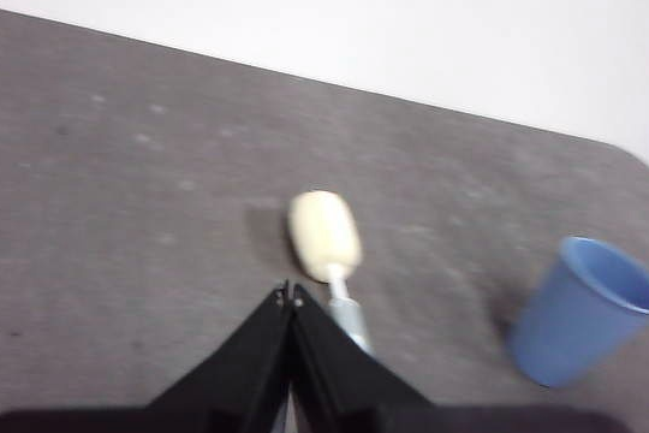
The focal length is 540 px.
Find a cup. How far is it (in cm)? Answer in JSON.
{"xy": [583, 310], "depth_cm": 40.5}
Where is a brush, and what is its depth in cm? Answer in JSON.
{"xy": [327, 241], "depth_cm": 44.6}
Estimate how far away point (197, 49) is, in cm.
76.5
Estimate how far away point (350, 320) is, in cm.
41.6
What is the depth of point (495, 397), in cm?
41.6
